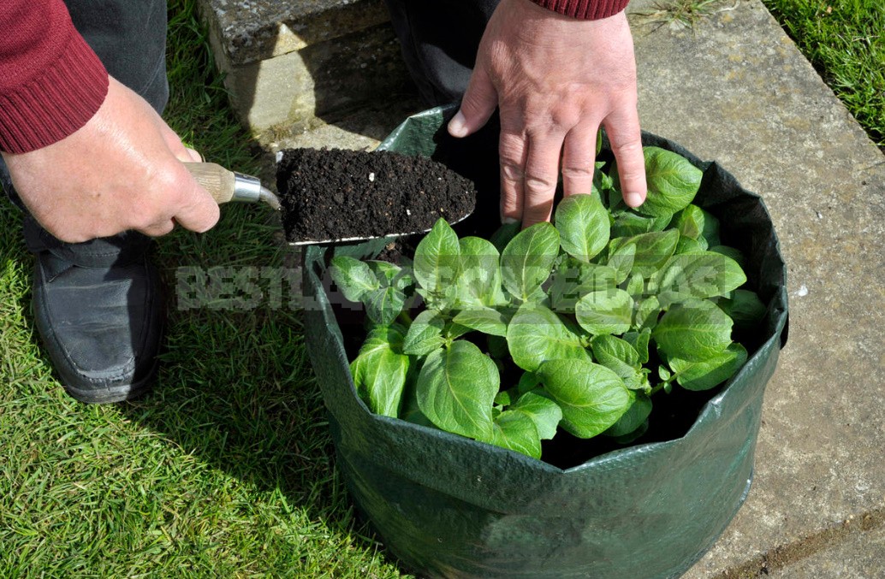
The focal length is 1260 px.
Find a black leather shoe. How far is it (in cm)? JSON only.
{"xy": [98, 312], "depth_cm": 119.7}
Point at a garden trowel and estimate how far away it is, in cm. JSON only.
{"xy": [258, 192], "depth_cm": 101.5}
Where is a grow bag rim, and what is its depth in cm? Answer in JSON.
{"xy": [608, 457], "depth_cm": 82.0}
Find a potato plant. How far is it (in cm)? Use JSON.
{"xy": [556, 316], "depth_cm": 90.3}
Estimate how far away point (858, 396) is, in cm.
112.7
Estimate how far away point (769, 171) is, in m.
1.253
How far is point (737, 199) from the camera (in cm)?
96.3
